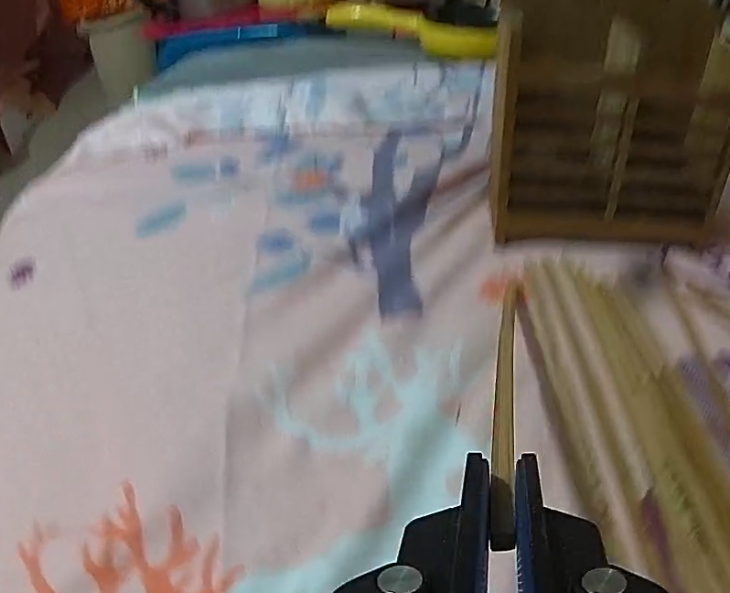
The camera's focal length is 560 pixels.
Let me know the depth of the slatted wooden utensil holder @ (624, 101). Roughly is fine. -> Along the camera's viewing axis, the slatted wooden utensil holder @ (624, 101) is 0.27 m out.
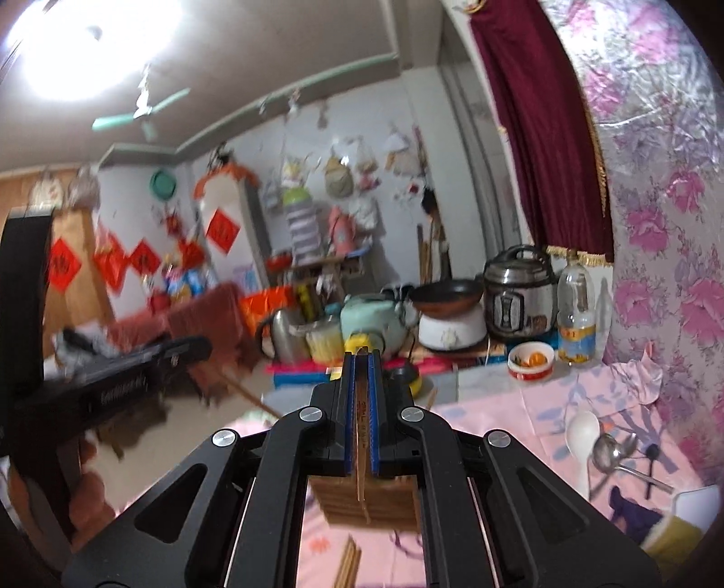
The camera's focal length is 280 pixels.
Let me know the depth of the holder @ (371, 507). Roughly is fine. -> Along the camera's viewing axis, the holder @ (371, 507) is 0.28 m out.
